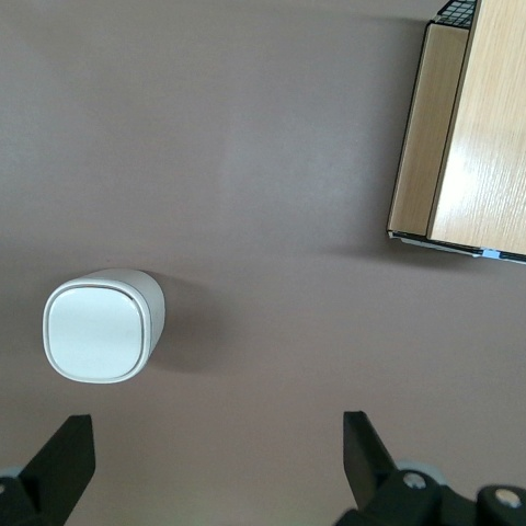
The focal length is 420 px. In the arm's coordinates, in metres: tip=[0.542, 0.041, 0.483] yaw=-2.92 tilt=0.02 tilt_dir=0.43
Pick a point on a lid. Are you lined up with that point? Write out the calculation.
Lid: pixel (94, 323)
Spot straight below the gripper: (249, 257)
Offset right in the picture ≈ -0.187 m
Offset up in the picture ≈ -0.064 m
Picture right, in the arm's axes = (cos(yaw), sin(yaw)) = (cos(-2.92), sin(-2.92)) = (-0.976, -0.220)
Picture up, in the arm's axes = (-sin(yaw), cos(yaw)) = (0.220, -0.976)
Move = offset right × picture right + offset up × picture up = -0.187 × (-0.976, -0.220) + (-0.064) × (0.220, -0.976) = (0.168, 0.104) m
Target = tip + move = (0.542, 0.041) + (0.168, 0.104) = (0.710, 0.145) m
Distance to move = √(0.168² + 0.104²) = 0.198 m
Lined up (within 0.02 m)? 0.198 ≥ 0.02, so no
